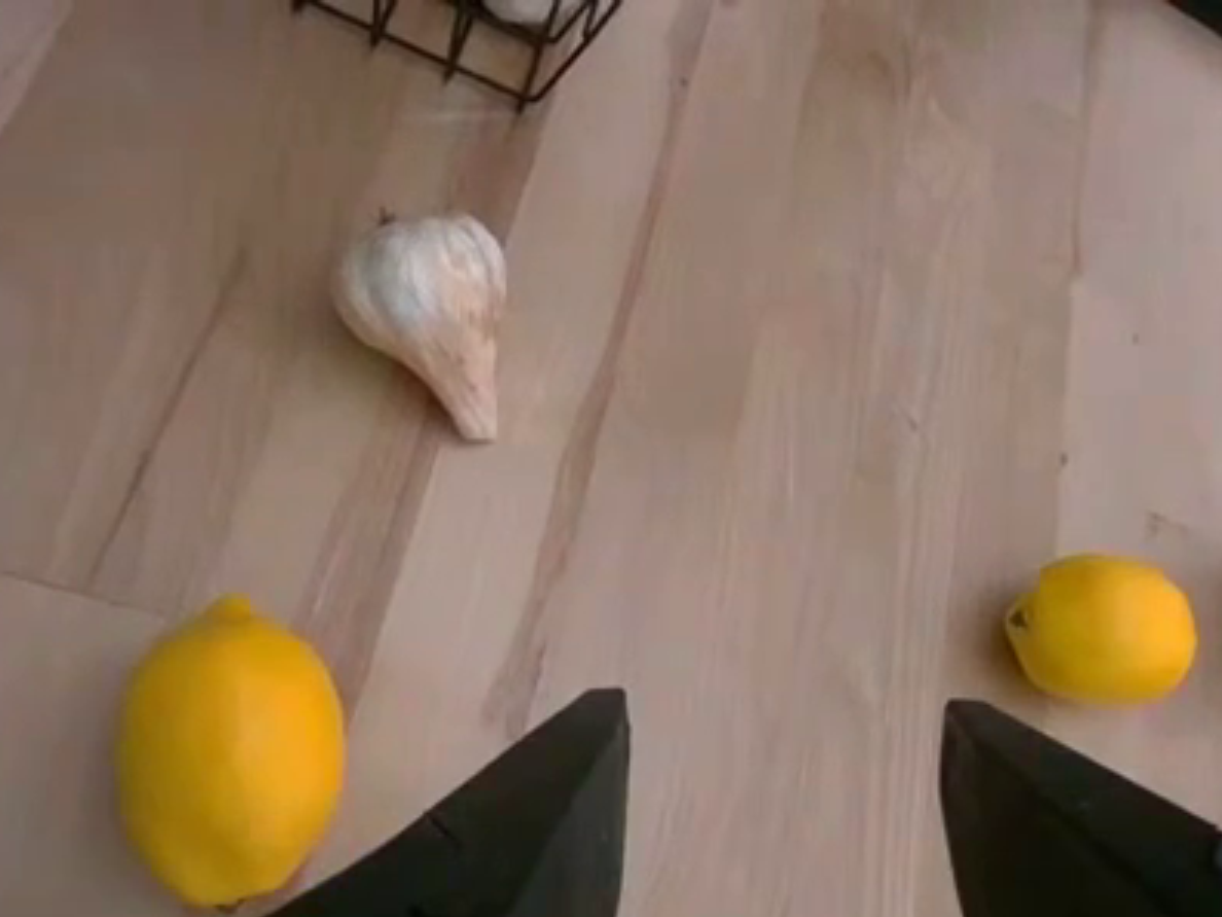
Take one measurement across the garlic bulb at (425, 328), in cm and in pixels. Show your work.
Physical span ~ 4.1 cm
Edge pixels: (350, 328), (498, 328)
Span in pixels = 498 - 350 = 148 px
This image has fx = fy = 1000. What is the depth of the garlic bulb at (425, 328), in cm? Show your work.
Distance = focal length * physical span / span in pixels = 1000 * 4.1 / 148 = 27.7 cm
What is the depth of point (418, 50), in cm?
33.7
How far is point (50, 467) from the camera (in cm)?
25.9
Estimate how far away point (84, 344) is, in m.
0.271
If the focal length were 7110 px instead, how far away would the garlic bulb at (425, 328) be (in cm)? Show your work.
Distance = focal length * physical span / span in pixels = 7110 * 4.1 / 148 = 197.0 cm
